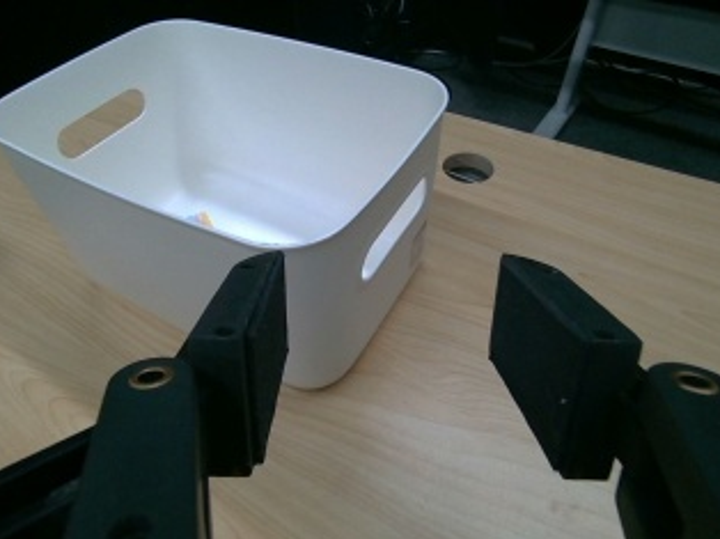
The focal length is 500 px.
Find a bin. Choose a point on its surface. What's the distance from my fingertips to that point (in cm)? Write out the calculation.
Where the fingertips would meet: pixel (389, 304), depth ~ 11.2 cm
Bin: pixel (161, 251), depth ~ 27.4 cm
Forward = object depth - fingertip depth = 27.4 - 11.2 = 16.2 cm
Right of the fingertips ~ -11.2 cm
Down from the fingertips ~ -2.0 cm
Straight-line distance = sqrt(forward**2 + right**2 + down**2) = sqrt(16.2**2 + (-11.2)**2 + (-2.0)**2) = 19.8 cm
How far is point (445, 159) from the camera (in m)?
0.502
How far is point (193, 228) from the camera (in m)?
0.234
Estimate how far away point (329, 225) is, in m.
0.433
